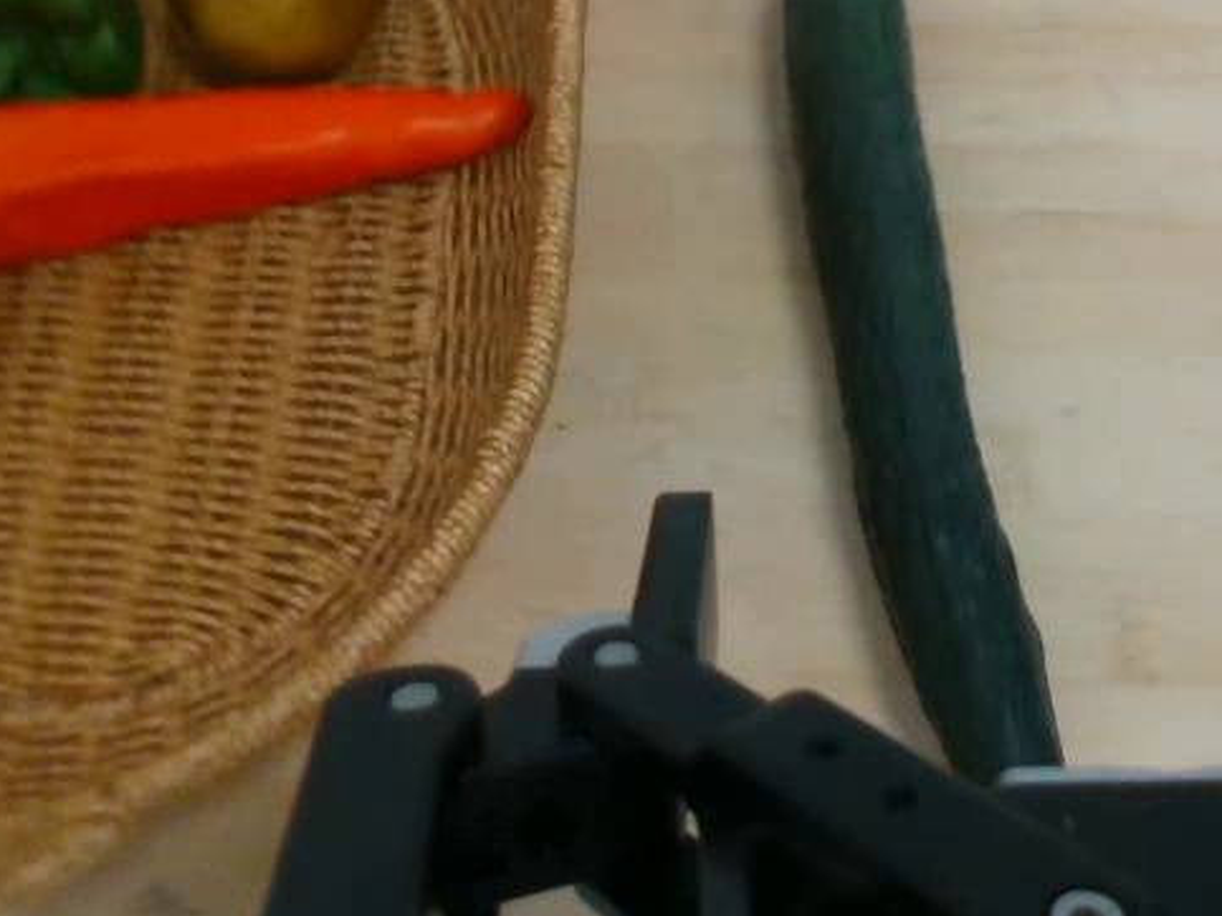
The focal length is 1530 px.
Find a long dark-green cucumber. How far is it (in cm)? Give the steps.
Location: (904, 360)
Edges: (833, 354), (954, 329)
Apparent span = sqrt((954 - 833)**2 + (354 - 329)**2) = 124 px
Physical span ~ 3.4 cm
Depth = focal length * physical span / apparent span = 1530 * 3.4 / 124 = 42.0 cm
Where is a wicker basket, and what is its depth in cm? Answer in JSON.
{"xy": [264, 585], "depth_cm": 39.7}
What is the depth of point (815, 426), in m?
0.429
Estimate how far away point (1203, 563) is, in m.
0.413
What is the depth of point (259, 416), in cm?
42.0
